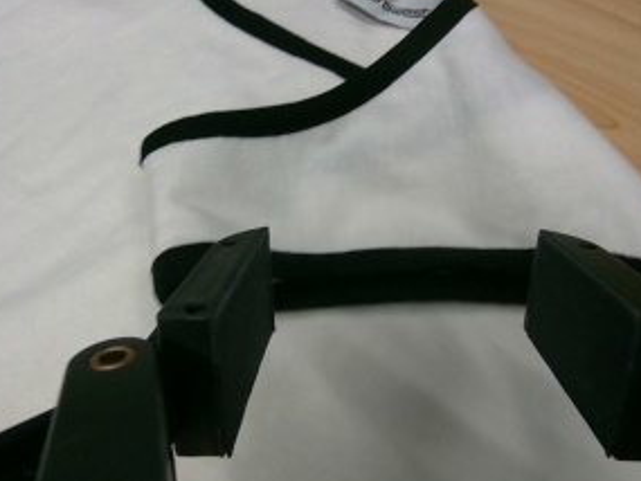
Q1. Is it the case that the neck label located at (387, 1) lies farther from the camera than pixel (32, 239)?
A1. yes

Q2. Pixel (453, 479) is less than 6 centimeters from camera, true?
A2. no

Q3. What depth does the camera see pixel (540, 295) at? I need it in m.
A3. 0.090 meters

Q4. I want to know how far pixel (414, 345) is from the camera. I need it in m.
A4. 0.125 meters

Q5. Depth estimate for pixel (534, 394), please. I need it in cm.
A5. 11.5 centimeters

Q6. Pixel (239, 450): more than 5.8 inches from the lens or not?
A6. no

